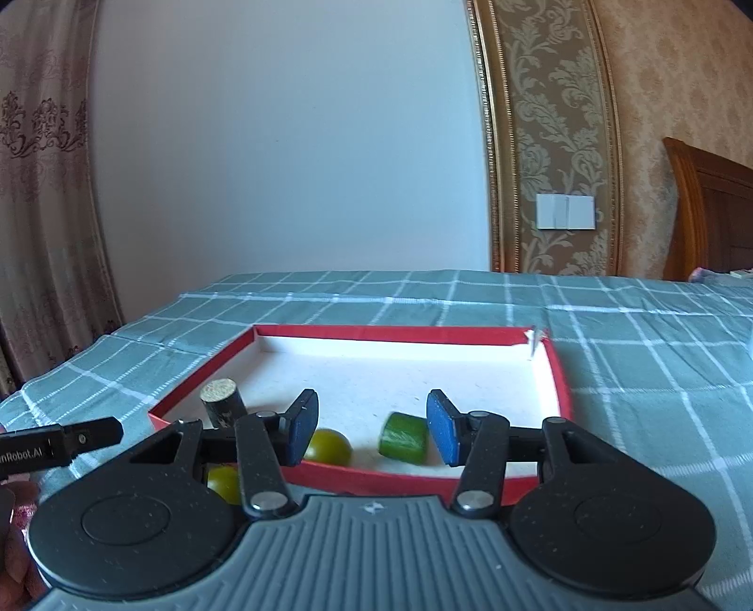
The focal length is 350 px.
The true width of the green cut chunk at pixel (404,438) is 32mm.
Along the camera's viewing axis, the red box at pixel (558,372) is 244mm out.
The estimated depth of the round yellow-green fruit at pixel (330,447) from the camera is 204mm.
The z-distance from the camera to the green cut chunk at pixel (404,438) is 210mm.
